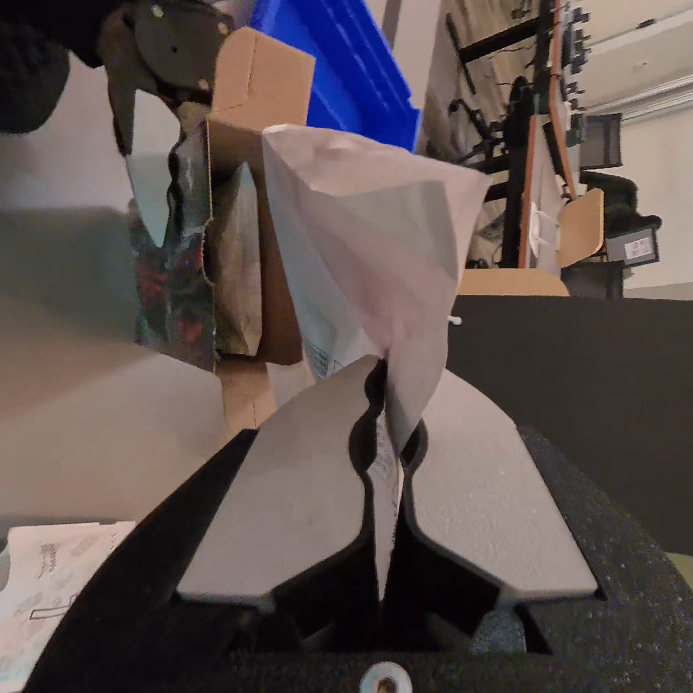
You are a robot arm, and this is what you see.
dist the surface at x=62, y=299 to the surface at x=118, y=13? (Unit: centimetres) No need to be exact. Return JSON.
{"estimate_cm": 23}
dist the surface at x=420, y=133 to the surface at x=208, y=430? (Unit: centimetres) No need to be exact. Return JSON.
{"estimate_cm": 255}
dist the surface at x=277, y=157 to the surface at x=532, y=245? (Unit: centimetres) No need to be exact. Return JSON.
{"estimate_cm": 213}
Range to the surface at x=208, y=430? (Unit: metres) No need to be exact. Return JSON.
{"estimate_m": 0.54}
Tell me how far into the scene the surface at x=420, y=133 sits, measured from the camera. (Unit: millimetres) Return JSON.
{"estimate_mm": 2643}
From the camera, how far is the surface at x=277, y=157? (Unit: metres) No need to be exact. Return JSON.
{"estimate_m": 0.12}
